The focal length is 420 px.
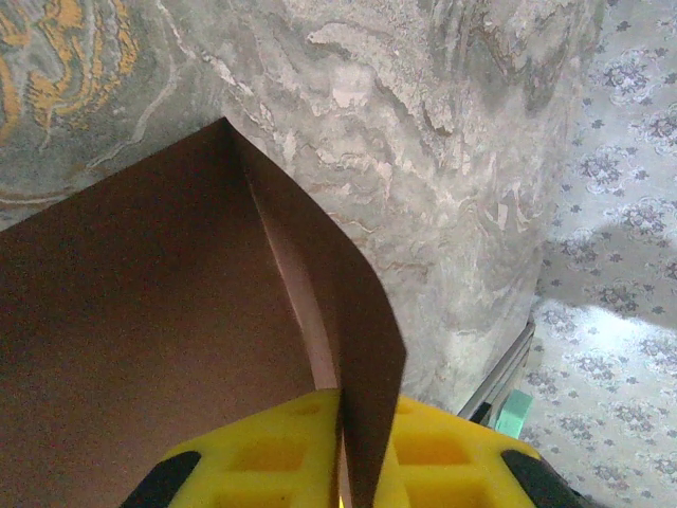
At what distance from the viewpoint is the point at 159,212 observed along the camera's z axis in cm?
9.9

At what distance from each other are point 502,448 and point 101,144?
0.097 meters

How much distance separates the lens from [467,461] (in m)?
0.063

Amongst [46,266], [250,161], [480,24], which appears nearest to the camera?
[46,266]

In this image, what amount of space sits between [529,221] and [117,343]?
0.418 m

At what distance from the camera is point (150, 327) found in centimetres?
10.5

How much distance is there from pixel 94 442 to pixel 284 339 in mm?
62

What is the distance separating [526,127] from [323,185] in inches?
9.86

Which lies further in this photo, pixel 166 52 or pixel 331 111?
pixel 331 111

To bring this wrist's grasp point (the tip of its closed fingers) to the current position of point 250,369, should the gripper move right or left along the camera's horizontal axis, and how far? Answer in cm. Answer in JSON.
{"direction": "left", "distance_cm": 3.2}

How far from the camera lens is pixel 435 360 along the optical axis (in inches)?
12.06

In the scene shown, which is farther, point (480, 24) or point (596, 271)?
point (596, 271)

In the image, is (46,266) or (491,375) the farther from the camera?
(491,375)

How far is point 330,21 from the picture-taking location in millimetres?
132

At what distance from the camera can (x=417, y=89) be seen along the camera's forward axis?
18.5cm

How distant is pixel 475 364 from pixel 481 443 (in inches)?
14.56

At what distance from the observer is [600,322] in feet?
1.976

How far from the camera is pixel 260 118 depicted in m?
0.121

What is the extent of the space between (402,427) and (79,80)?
0.298ft

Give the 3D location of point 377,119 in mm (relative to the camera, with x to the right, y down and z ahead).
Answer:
(13, -54, 166)

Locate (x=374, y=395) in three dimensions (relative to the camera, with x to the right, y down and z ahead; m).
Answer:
(0.005, 0.021, 0.062)

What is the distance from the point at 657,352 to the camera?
22.30 inches

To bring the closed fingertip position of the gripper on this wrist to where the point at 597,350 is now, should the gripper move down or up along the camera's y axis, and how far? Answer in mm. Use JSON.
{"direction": "down", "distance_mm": 109}

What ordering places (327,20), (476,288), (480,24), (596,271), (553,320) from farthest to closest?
(553,320) > (596,271) > (476,288) > (480,24) > (327,20)

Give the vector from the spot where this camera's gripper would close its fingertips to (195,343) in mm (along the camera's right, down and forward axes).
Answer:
(-43, -10, 24)

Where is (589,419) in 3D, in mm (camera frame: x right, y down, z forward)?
(387, 260, 646)

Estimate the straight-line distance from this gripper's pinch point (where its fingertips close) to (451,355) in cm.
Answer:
26.1
